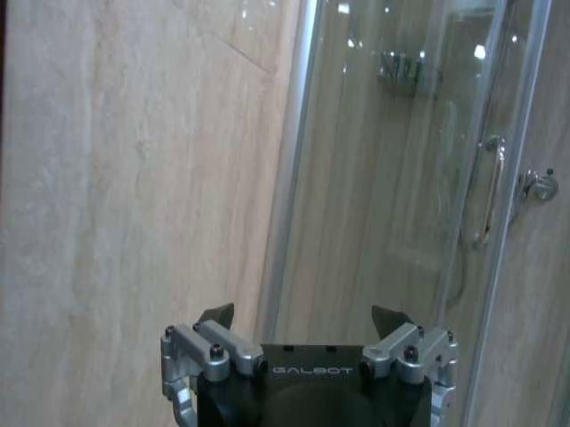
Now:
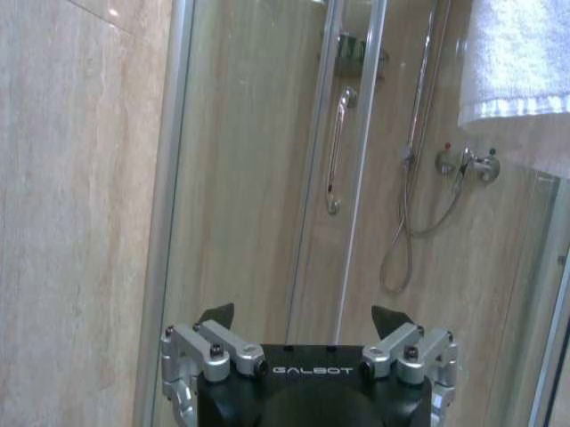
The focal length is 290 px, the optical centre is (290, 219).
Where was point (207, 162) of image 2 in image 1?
[328, 193]
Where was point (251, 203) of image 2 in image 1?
[384, 235]
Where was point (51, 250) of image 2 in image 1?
[204, 284]
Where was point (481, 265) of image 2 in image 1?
[538, 279]
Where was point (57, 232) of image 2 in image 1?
[209, 266]
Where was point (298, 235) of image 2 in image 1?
[444, 269]
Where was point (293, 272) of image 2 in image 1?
[438, 303]
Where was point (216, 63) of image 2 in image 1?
[338, 100]
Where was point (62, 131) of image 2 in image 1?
[220, 171]
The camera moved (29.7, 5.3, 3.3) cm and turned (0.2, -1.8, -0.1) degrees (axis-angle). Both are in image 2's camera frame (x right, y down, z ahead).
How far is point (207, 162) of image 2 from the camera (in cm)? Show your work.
Same point in image 1: (328, 193)
Lens distortion: small, but non-square pixels can throw off triangulation
Depth: about 64.7 cm
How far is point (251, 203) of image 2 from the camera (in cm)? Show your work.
Same point in image 1: (384, 235)
Lens distortion: small
With the camera's turn undone = (384, 235) rotated by (-0.2, 1.8, 0.1) degrees = (394, 236)
Parallax in x = 394 - 251 = 143 px
Pixels from centre = 394 - 290 = 104 px
Depth = (focal length * move right - pixels from centre * move ahead) / parallax = (290 * 29.7 - 104 * 3.3) / 143 = (8613 - 343.2) / 143 = 8269.8 / 143 = 57.8 cm
